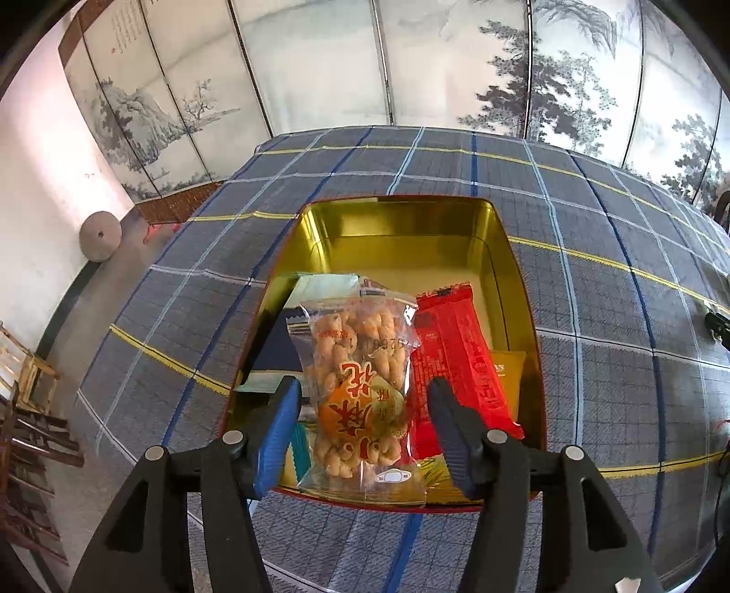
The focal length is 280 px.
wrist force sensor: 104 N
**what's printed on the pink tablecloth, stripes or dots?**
it's dark grey-blue, with stripes

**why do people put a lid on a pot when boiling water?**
It keeps the heat in so the water boils faster.

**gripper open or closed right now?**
The gripper is open, with a wide gap between its fingers.

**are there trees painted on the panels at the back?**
yes, there are

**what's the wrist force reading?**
104 N

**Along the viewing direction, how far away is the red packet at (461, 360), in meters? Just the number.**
0.136

